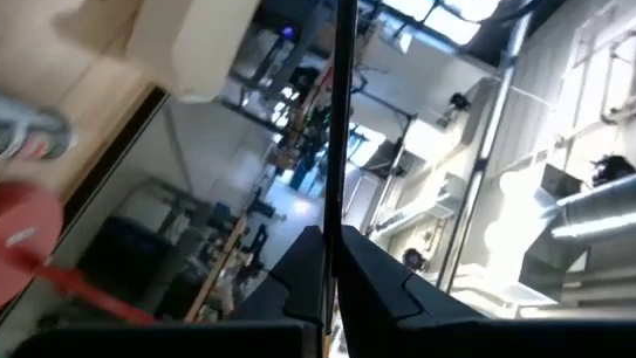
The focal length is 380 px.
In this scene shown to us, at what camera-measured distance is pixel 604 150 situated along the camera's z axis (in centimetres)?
297.0

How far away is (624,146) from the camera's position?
2.838 m

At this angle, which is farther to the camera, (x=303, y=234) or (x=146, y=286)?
(x=146, y=286)

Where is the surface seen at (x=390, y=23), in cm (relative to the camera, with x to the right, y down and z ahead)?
(81.7, -175.4, 433.6)

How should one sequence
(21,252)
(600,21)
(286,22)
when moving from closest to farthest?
(21,252)
(286,22)
(600,21)

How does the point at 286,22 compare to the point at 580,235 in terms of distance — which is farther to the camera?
the point at 286,22

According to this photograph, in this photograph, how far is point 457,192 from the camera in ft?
12.913

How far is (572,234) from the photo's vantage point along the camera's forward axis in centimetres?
246.5

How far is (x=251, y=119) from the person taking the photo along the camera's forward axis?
383.4 centimetres

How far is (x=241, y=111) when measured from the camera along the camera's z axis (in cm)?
383.4

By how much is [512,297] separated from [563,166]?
113.6cm

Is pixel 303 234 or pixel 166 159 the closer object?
pixel 303 234

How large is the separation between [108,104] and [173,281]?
8.639 ft

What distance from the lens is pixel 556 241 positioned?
8.563ft

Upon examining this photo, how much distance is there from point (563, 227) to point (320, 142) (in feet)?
7.201

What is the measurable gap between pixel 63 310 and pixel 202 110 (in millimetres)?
1837

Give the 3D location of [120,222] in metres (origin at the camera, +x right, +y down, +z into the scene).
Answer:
(-1.358, 0.301, 2.541)

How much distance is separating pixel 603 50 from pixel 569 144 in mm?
1083

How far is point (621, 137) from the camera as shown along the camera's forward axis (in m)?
2.906

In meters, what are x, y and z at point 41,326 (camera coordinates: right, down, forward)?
(-1.777, 0.954, 2.342)

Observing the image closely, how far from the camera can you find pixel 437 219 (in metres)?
4.300

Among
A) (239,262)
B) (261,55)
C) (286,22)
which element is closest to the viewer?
(239,262)

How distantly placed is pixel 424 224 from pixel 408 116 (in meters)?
1.490
